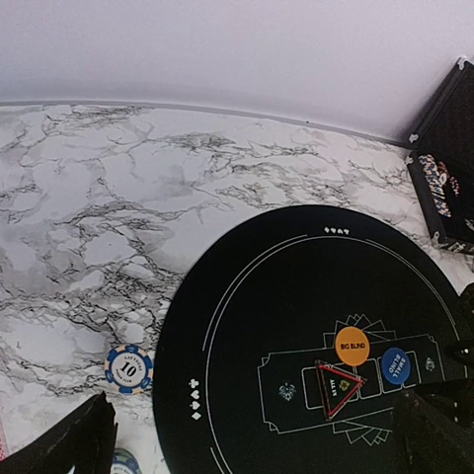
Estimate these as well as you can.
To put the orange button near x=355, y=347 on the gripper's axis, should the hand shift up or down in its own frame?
Down.
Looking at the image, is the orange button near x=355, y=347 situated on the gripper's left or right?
Right.
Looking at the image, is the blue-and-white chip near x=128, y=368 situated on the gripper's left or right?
Left.
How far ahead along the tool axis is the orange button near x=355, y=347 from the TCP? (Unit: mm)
225 millimeters.
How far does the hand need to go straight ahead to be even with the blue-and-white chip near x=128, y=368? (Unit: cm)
11.8 centimeters.
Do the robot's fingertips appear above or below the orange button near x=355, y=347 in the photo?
Below.
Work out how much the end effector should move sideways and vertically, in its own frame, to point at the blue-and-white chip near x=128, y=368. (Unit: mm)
99 millimeters left, 107 millimeters down.
